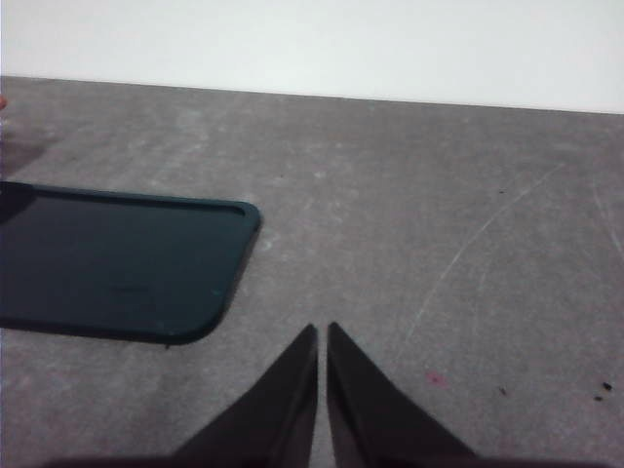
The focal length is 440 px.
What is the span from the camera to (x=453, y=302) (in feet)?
1.00

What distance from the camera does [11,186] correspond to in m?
0.41

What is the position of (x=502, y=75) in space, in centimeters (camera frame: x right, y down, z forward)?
(26.8, -23.1, 64.9)

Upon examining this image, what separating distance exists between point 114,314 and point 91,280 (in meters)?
0.04

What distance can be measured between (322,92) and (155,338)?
0.52m

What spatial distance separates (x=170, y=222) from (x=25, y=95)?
450mm

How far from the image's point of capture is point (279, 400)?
0.08 metres

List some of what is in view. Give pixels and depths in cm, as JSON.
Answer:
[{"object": "dark flat tray", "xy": [107, 264], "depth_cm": 32.3}]

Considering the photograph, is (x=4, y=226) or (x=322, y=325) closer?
(x=322, y=325)

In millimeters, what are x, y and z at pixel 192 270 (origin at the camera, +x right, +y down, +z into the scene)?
(-93, 28, 320)

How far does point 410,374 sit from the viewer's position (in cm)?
25.3

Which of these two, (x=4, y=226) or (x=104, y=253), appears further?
(x=4, y=226)

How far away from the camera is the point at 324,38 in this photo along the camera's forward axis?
25.32 inches

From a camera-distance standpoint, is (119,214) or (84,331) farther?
(119,214)

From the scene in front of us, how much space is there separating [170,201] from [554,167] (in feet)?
1.36

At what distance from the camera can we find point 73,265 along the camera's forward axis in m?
0.32

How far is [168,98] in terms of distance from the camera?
0.66 m

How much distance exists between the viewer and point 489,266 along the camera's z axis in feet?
1.12
